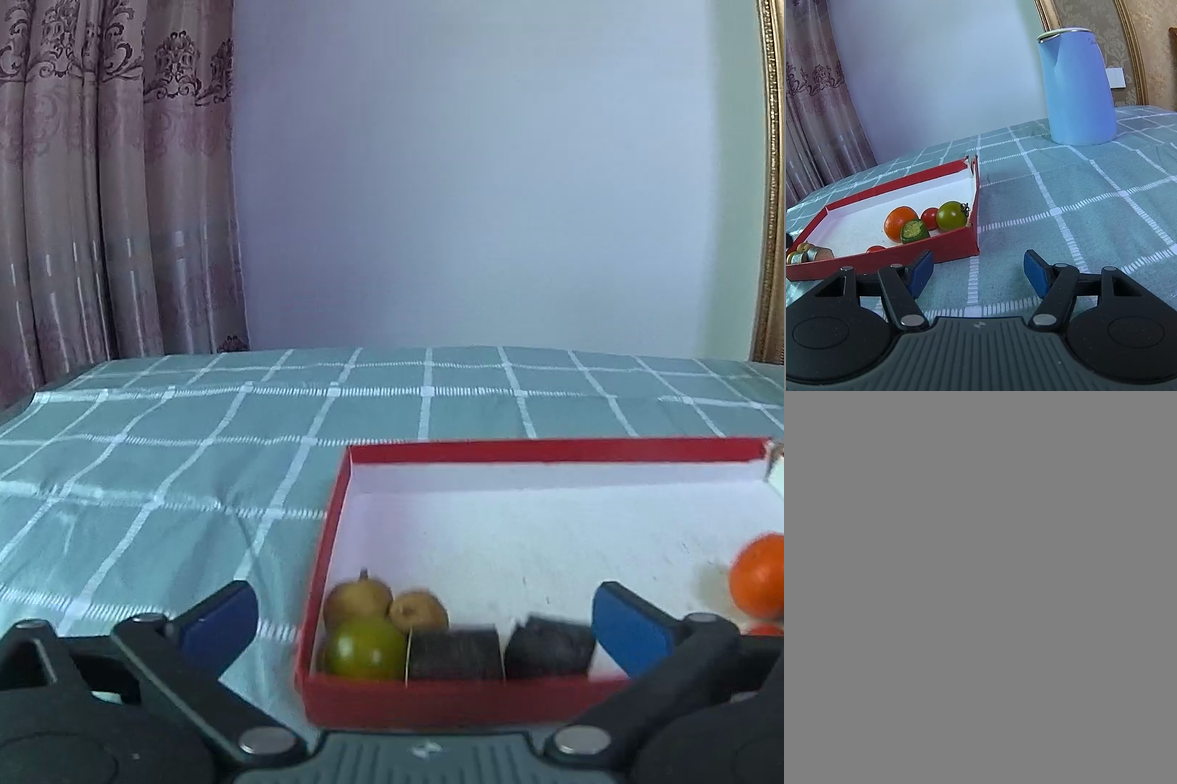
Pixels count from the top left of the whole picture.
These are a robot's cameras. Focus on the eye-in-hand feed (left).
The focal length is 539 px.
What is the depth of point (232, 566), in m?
0.272
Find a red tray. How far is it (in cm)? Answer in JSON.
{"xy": [455, 700], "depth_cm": 16.9}
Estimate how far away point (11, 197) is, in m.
0.599
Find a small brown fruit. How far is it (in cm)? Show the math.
Position in the image: (418, 612)
Edge pixels: (388, 614), (444, 608)
Apparent span = sqrt((444 - 388)^2 + (614 - 608)^2) = 56 px
True span ≈ 2.3 cm
Depth = focal length * true span / apparent span = 539 * 2.3 / 56 = 22.1 cm
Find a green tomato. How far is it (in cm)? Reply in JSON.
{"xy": [365, 646], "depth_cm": 18.5}
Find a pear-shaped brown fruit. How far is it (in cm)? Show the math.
Position in the image: (356, 600)
Edge pixels: (323, 610), (391, 592)
Apparent span = sqrt((391 - 323)^2 + (610 - 592)^2) = 70 px
True span ≈ 3.0 cm
Depth = focal length * true span / apparent span = 539 * 3.0 / 70 = 23.1 cm
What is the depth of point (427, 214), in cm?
107.3
